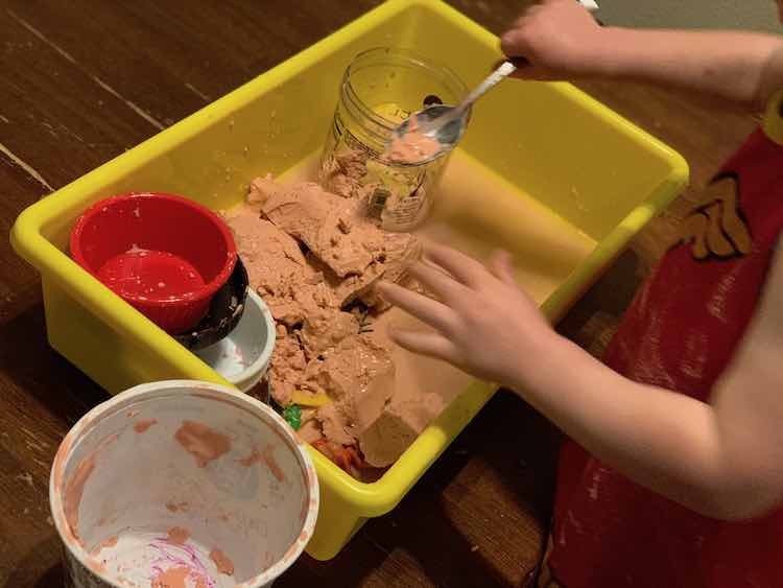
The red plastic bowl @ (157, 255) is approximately 107 millimeters in width.
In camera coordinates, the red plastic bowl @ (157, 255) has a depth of 1064 millimeters.
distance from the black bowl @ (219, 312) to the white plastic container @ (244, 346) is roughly 50 millimeters
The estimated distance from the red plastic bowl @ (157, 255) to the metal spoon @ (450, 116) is 234 millimeters.
